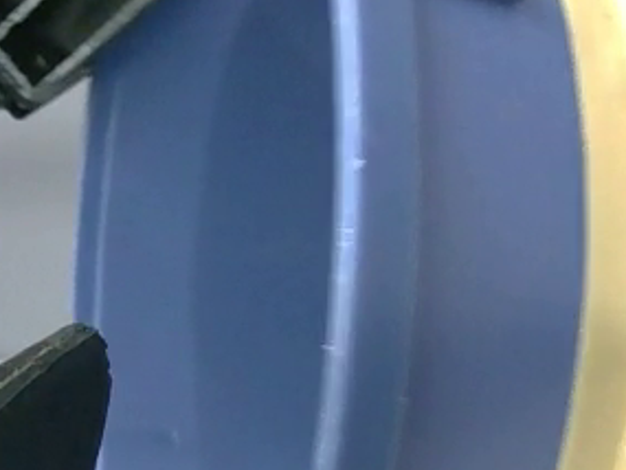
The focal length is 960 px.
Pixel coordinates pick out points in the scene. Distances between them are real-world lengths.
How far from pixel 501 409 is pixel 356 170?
42 millimetres

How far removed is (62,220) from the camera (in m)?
0.86

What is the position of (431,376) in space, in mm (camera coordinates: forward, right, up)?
(132, 17, -20)

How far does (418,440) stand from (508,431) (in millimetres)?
15

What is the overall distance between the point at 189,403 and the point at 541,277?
0.19 meters

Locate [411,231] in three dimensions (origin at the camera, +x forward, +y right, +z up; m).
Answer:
(0.125, 0.013, 0.000)

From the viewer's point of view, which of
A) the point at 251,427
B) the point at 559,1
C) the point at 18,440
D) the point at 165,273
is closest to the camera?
the point at 18,440

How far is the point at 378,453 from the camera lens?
0.13m

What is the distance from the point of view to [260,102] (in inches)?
12.27

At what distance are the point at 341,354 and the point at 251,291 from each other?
0.19 meters

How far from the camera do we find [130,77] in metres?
0.32

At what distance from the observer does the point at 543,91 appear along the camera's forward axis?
0.464 ft

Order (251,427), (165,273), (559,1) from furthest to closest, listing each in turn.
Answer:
(165,273)
(251,427)
(559,1)

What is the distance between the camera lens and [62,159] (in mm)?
833

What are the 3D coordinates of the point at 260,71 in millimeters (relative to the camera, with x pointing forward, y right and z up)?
(309, -16, 52)

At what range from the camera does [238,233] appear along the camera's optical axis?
317 mm

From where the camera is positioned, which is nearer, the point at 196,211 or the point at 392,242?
the point at 392,242

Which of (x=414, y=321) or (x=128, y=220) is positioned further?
(x=128, y=220)

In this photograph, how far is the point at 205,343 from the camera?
31.5cm

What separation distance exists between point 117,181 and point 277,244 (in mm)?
58

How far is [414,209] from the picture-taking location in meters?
0.13

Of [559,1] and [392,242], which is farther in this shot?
[559,1]

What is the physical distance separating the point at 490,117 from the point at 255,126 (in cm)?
18.3
